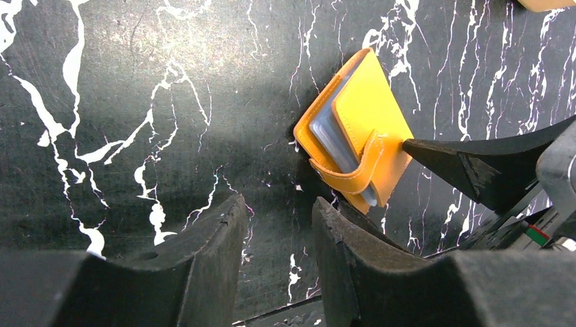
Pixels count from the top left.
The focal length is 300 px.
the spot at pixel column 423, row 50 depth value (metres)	0.259
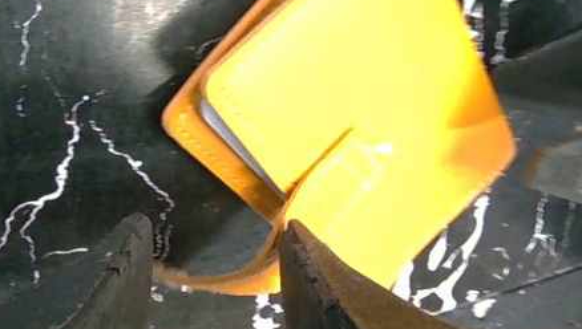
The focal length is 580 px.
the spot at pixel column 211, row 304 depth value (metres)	0.189
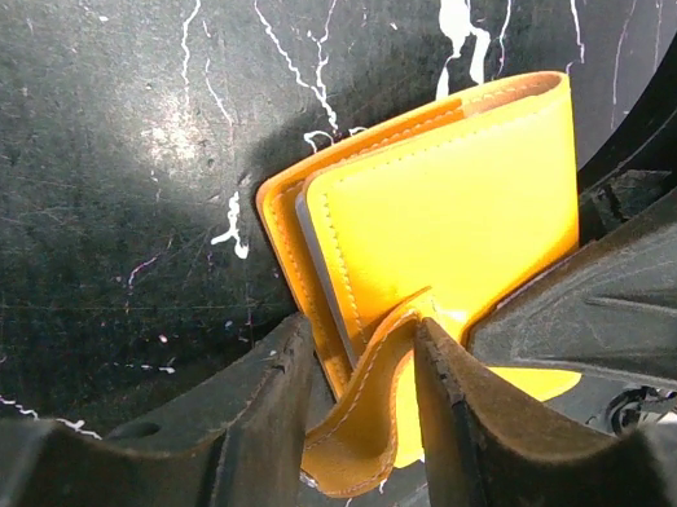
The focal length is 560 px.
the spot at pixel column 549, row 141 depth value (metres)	0.132
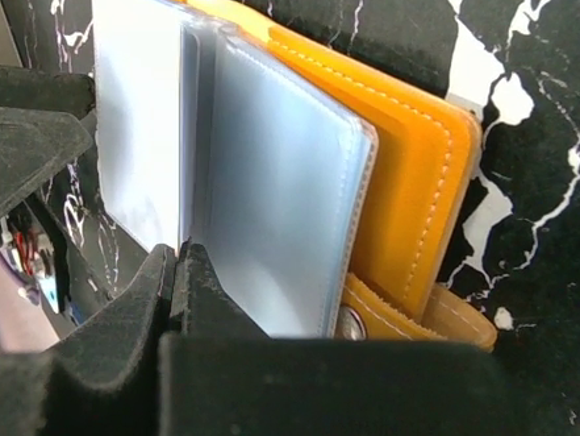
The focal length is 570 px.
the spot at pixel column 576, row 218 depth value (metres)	0.104
